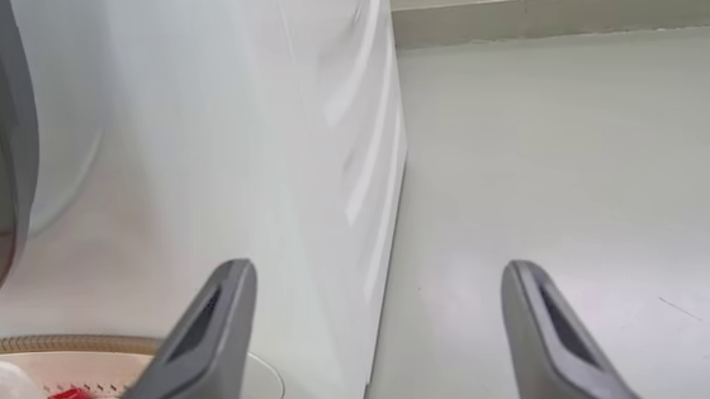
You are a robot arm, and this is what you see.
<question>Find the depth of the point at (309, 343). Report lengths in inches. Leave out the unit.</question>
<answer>18.5</answer>
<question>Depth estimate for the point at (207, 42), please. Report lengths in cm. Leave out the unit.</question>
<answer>32.4</answer>
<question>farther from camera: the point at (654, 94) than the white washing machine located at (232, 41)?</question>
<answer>yes</answer>
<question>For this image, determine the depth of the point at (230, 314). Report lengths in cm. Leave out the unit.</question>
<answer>9.2</answer>
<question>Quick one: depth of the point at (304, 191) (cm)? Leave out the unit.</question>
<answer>40.3</answer>
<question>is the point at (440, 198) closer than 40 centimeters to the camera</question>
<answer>no</answer>
